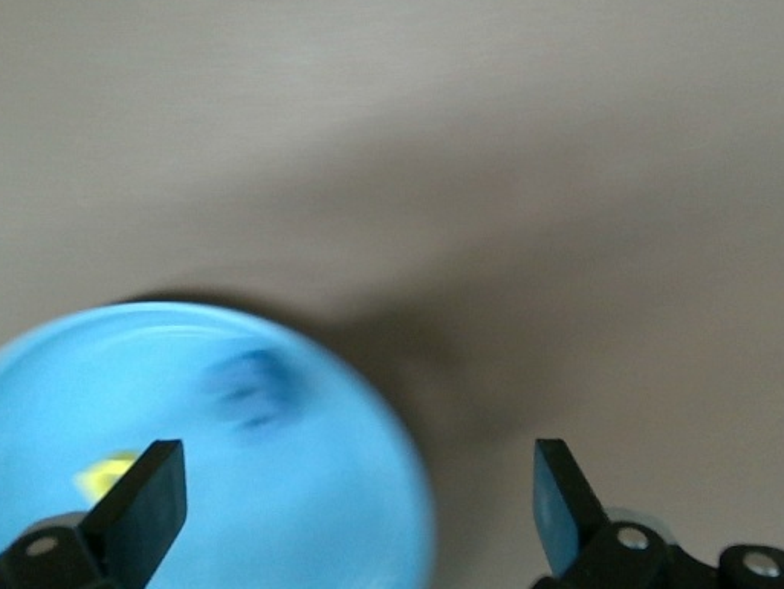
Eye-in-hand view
> What's the remaining forward stroke to the blue plate at 333,499?
A) 8.4 cm
B) 4.2 cm
A)
> Which way should I jog the tool to line it up with the blue plate at 333,499, left or right?
A) left
B) right
A)
> The blue plate at 333,499 relative to the end effector axis, up/down, as seen from the wrist camera?
A) 6.2 cm down
B) 6.2 cm up
A)
